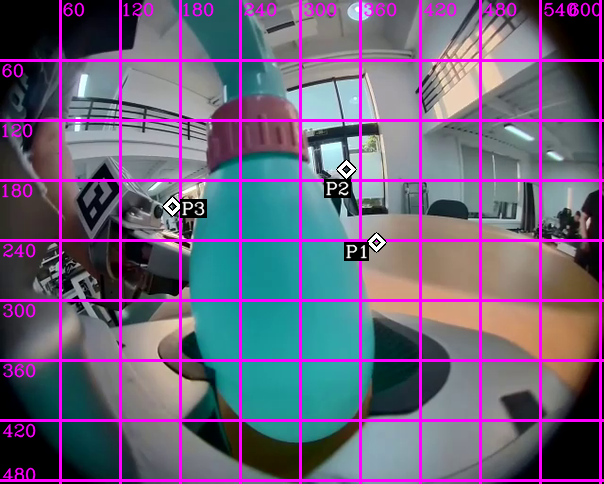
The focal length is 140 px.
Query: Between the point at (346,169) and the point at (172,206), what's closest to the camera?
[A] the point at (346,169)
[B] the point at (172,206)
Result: [A]
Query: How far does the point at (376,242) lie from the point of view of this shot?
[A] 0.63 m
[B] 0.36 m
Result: [B]
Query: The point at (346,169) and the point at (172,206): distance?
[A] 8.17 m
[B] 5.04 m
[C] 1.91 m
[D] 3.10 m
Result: [A]
